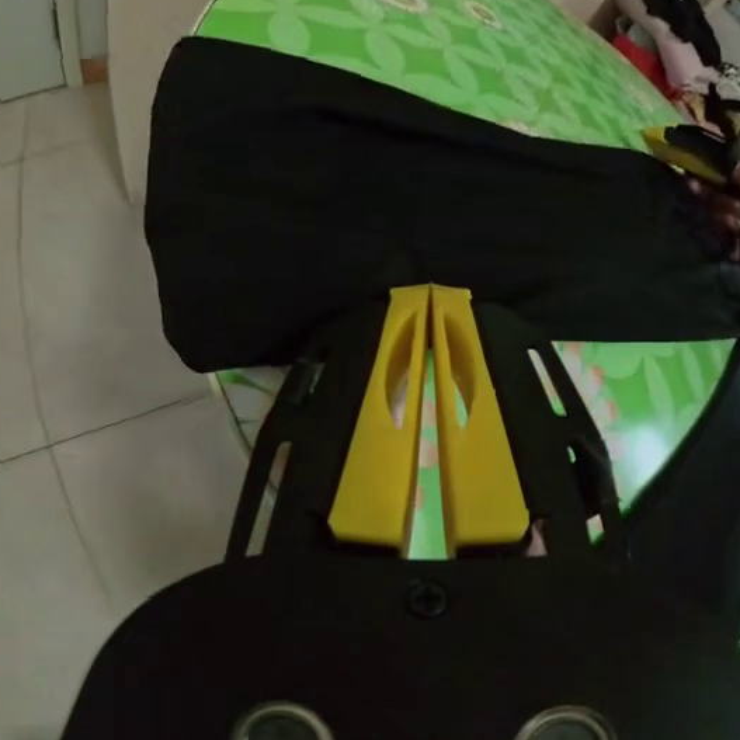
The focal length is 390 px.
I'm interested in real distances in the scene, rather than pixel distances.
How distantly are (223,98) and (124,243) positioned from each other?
1144mm

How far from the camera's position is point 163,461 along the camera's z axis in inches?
39.87

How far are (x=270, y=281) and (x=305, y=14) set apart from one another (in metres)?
0.28

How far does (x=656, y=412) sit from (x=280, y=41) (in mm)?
430

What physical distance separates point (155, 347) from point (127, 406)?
0.19m

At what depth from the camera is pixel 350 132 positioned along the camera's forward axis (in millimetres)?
225

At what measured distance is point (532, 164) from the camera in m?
0.28

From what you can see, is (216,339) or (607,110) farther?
(607,110)

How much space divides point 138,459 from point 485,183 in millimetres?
1094

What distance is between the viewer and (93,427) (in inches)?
37.24

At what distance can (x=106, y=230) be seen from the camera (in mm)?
1063

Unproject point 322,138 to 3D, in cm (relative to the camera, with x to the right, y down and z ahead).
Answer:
(-3.3, -14.2, 21.7)

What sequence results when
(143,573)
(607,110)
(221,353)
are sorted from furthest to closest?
1. (143,573)
2. (607,110)
3. (221,353)

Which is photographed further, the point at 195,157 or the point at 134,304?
the point at 134,304

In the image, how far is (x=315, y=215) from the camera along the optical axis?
0.668ft

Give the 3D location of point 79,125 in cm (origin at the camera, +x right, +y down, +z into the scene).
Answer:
(-112.8, -83.8, 106.1)

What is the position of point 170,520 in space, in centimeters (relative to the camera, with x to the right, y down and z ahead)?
(-54.1, 42.2, 98.3)

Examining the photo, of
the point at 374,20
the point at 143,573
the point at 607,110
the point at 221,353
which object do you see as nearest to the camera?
the point at 221,353

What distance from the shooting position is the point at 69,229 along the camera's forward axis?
101.2 cm

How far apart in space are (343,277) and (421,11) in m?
0.39

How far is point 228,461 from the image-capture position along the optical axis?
3.569 feet

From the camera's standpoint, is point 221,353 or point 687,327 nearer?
point 221,353

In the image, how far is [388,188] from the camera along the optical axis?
0.23 meters
